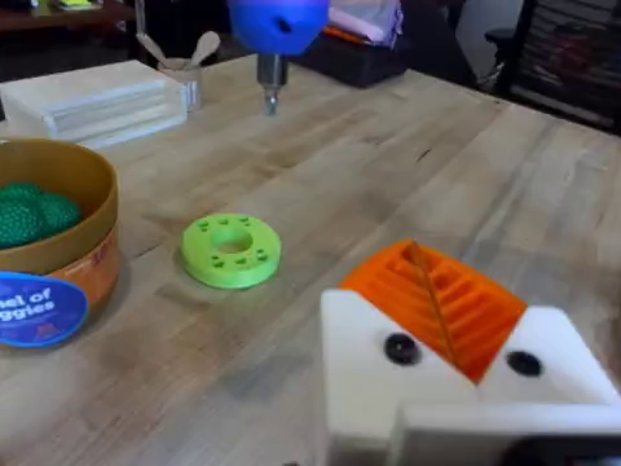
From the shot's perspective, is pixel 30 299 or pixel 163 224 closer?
pixel 30 299

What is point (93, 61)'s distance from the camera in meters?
2.838

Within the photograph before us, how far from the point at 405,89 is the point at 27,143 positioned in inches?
26.76

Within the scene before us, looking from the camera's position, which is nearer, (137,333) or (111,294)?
(137,333)

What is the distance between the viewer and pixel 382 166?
0.615m

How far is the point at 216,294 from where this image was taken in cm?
39.1

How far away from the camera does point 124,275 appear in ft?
1.299

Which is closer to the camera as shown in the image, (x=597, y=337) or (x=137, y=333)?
(x=137, y=333)

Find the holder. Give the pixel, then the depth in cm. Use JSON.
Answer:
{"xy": [232, 264], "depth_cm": 39.4}

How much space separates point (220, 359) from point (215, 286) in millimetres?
74

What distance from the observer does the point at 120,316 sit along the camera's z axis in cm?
35.9

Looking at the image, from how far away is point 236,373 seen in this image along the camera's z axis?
1.089 feet

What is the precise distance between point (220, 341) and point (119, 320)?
0.080 metres

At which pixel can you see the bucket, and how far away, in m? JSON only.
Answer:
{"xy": [9, 277], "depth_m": 0.267}

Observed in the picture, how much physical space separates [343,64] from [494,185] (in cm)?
38.0

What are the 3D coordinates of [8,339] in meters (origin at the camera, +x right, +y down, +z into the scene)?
(-0.199, 0.070, 0.303)

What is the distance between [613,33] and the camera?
147.7 cm

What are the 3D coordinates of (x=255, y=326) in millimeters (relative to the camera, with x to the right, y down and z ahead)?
(-43, 74, 369)

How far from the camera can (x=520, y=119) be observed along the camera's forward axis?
82.8 cm
